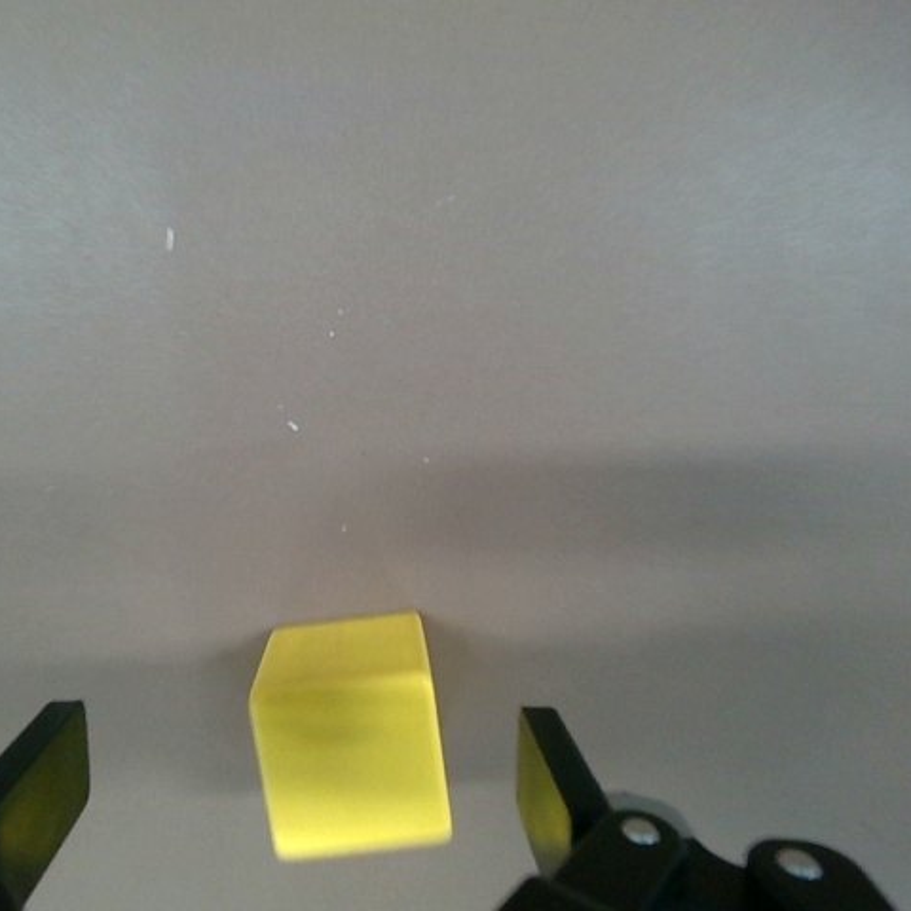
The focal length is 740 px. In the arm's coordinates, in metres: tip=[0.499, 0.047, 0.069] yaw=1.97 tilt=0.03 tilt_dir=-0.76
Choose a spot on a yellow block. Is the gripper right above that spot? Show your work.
Yellow block: at (342, 703)
Going straight down, the gripper lands at: (322, 652)
Gap right in the picture ~ 0.007 m
Gap up in the picture ~ -0.007 m
Picture right, in the arm's axes = (cos(yaw), sin(yaw)) = (cos(1.97), sin(1.97)) = (-0.389, 0.921)
Picture up, in the arm's axes = (-sin(yaw), cos(yaw)) = (-0.921, -0.389)
Move = gap right * picture right + gap up * picture up = 0.007 * (-0.389, 0.921) + (-0.007) * (-0.921, -0.389) = (0.004, 0.009) m
New position = tip + move = (0.499, 0.047) + (0.004, 0.009) = (0.503, 0.056) m
Length of the move = sqrt(0.004**2 + 0.009**2) = 0.010 m
Lined up (within 0.02 m)? 0.010 < 0.02, so yes
